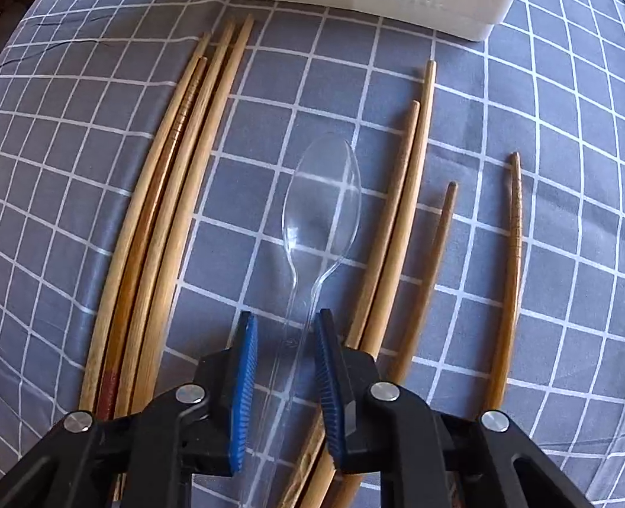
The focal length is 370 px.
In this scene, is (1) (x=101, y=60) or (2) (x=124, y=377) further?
(1) (x=101, y=60)

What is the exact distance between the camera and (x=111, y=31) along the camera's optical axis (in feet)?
0.522

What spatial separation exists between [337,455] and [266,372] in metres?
0.063

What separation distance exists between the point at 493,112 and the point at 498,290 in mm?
74

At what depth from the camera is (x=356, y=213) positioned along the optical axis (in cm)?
13.5

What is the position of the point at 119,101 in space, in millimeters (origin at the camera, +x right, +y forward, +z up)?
(-95, 151, 75)

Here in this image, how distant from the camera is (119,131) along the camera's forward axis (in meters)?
0.149

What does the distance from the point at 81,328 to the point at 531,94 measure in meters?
0.232

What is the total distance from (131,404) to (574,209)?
20.6 centimetres

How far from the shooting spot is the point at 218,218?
139 millimetres

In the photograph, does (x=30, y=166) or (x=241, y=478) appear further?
(x=30, y=166)

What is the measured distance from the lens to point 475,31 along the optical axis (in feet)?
0.429

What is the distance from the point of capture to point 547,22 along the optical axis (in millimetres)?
138

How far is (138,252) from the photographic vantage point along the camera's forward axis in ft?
0.451

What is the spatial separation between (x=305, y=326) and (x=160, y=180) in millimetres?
83

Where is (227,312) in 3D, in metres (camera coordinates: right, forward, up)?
(-0.032, 0.135, -0.022)

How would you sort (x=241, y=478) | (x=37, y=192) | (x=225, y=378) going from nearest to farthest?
(x=225, y=378) → (x=241, y=478) → (x=37, y=192)

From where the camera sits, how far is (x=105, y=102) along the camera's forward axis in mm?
152

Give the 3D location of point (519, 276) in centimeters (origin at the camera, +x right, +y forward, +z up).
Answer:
(7.9, 12.3, -0.9)

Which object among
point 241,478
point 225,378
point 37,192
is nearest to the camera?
point 225,378

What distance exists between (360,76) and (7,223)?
200 millimetres

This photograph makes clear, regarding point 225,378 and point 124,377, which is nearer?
point 225,378

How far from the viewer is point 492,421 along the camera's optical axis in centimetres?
7.1
